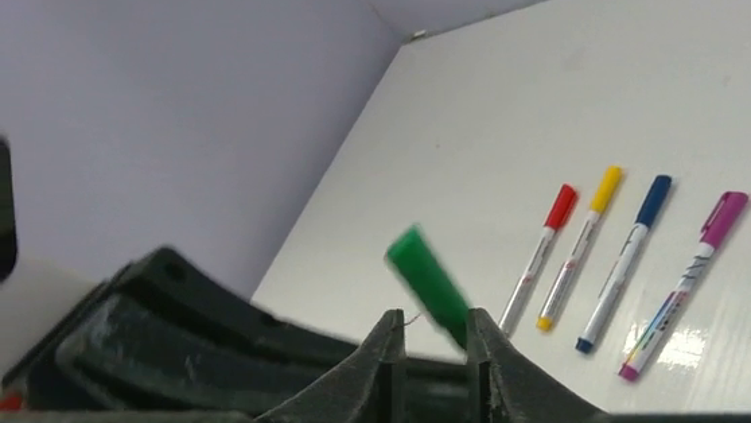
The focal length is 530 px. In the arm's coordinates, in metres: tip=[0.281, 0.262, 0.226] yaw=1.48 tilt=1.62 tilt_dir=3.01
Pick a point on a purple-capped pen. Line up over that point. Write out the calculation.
Purple-capped pen: at (731, 204)
Spot straight below the gripper: (435, 320)
Error right in the picture: about 0.083 m
Error up in the picture: about 0.164 m
Picture right, in the arm's axes = (cos(yaw), sin(yaw)) = (cos(1.48), sin(1.48)) = (0.091, 0.996)
Picture up, in the arm's axes = (-sin(yaw), cos(yaw)) = (-0.996, 0.091)
Move = error right * picture right + error up * picture up = 0.083 * (0.091, 0.996) + 0.164 * (-0.996, 0.091) = (-0.156, 0.098) m
Target = tip + move = (0.281, 0.262) + (-0.156, 0.098) = (0.125, 0.360) m
Distance to move = sqrt((-0.156)^2 + 0.098^2) = 0.184 m
Lined up before moving (within 0.02 m)? 0.184 >= 0.02, so no
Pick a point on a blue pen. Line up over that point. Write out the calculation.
Blue pen: at (656, 196)
Spot straight below the gripper: (435, 320)
Error right in the picture: about 0.044 m
Error up in the picture: about 0.201 m
Picture right, in the arm's axes = (cos(yaw), sin(yaw)) = (cos(1.48), sin(1.48)) = (0.091, 0.996)
Picture up, in the arm's axes = (-sin(yaw), cos(yaw)) = (-0.996, 0.091)
Move = error right * picture right + error up * picture up = 0.044 * (0.091, 0.996) + 0.201 * (-0.996, 0.091) = (-0.196, 0.062) m
Target = tip + move = (0.281, 0.262) + (-0.196, 0.062) = (0.085, 0.324) m
Distance to move = sqrt((-0.196)^2 + 0.062^2) = 0.206 m
Lined up before moving (within 0.02 m)? 0.206 >= 0.02, so no
